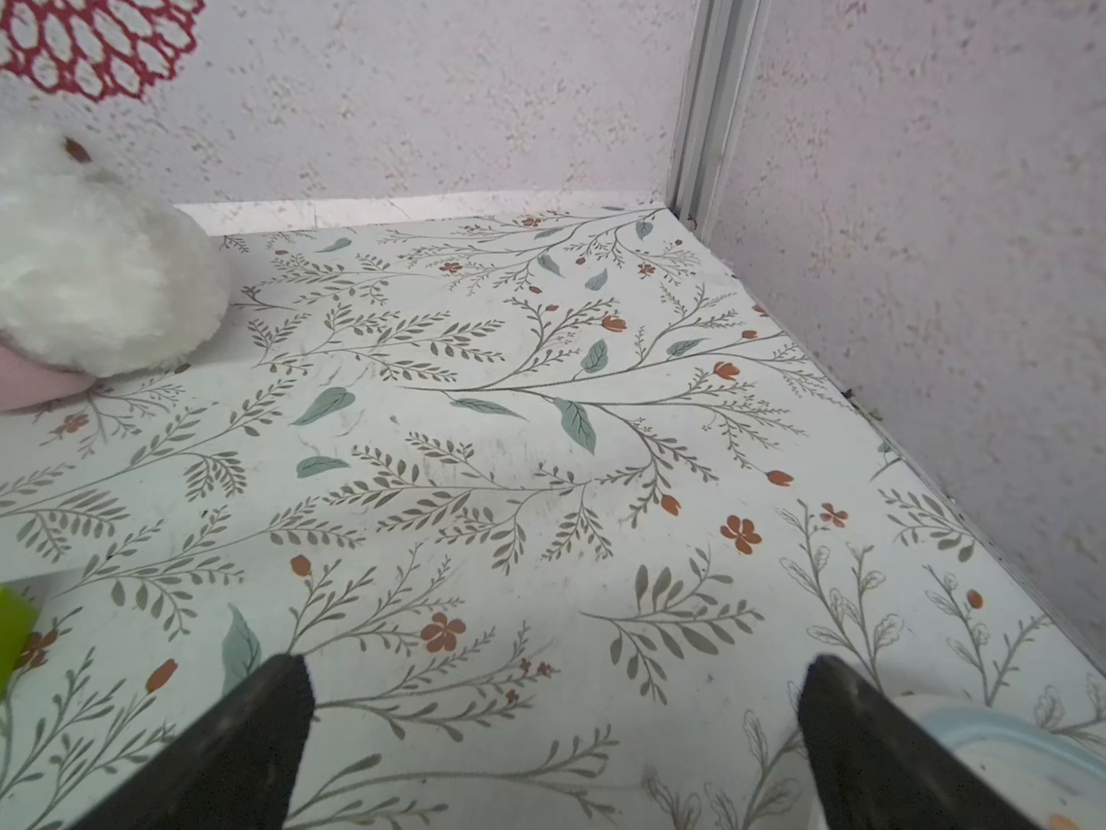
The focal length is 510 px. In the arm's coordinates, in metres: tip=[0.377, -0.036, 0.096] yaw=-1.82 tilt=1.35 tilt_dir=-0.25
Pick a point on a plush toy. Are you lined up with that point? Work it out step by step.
Plush toy: at (20, 281)
Where the gripper would land if lowered straight down: (552, 829)
Gap right in the picture ≈ -0.213 m
Gap up in the picture ≈ 0.139 m
Picture right, in the arm's axes = (cos(yaw), sin(yaw)) = (cos(-1.82), sin(-1.82)) = (-0.247, -0.969)
Picture up, in the arm's axes = (-sin(yaw), cos(yaw)) = (0.969, -0.247)
Move = gap right × picture right + gap up × picture up = -0.213 × (-0.247, -0.969) + 0.139 × (0.969, -0.247) = (0.187, 0.172) m
New position = tip + move = (0.377, -0.036) + (0.187, 0.172) = (0.564, 0.136) m
Distance to move = √(0.187² + 0.172²) = 0.254 m
Lined up (within 0.02 m)? 0.254 ≥ 0.02, so no
